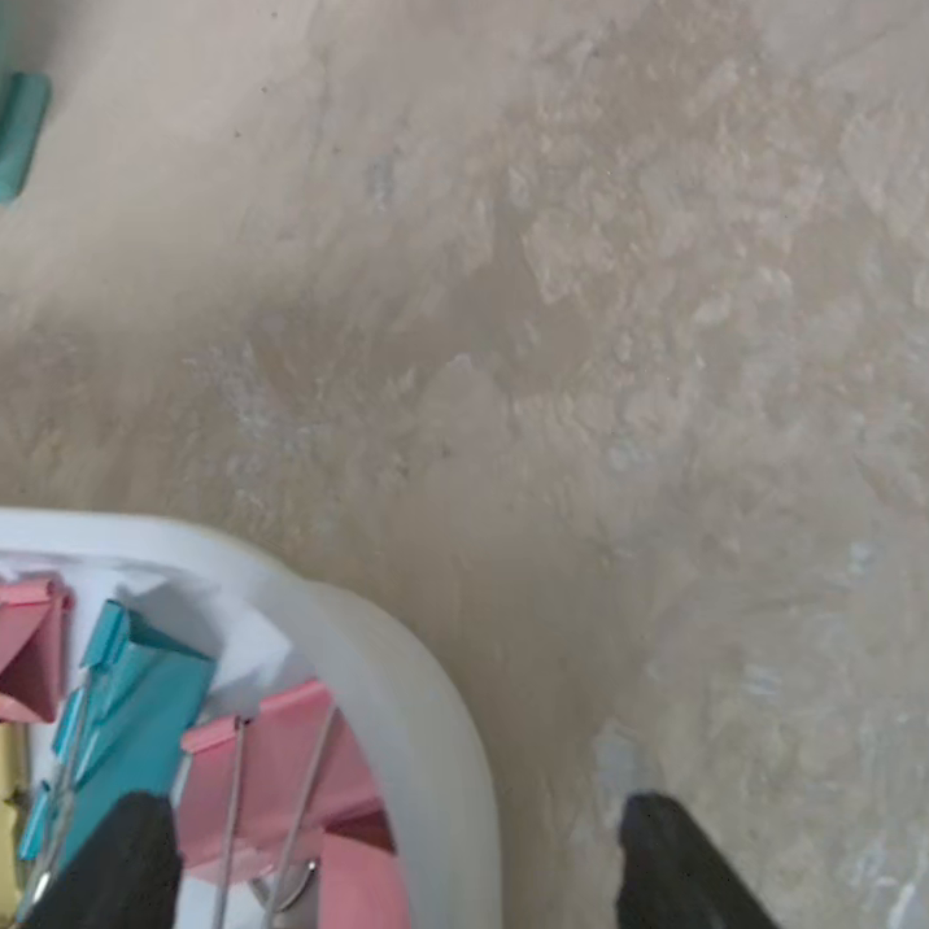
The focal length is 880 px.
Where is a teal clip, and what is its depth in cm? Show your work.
Location: (144, 683)
Endpoints: (59, 720), (178, 768)
Apparent size = sqrt((178 - 59)**2 + (768 - 720)**2) = 128 px
Actual size ~ 2.5 cm
Depth = focal length * actual size / apparent size = 880 * 2.5 / 128 = 17.2 cm
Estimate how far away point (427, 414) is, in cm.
18.1
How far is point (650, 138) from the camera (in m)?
0.175
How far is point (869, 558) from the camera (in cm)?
14.6
